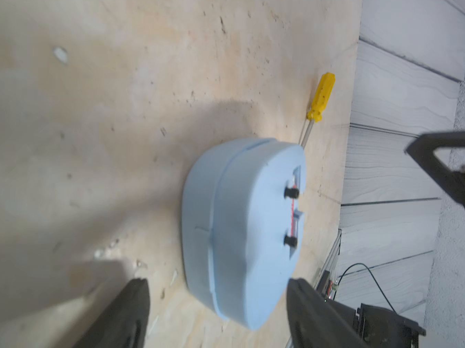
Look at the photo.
(1) Question for the scene: gripper goes 400 millimeters ahead in its facing direction — is the yellow-handled screwdriver at column 326, row 83 still beyond it?
Solution: no
(2) How should I move — left/right, up/down — so the gripper aims at the yellow-handled screwdriver at column 326, row 83?
Solution: right 142 millimeters / up 32 millimeters
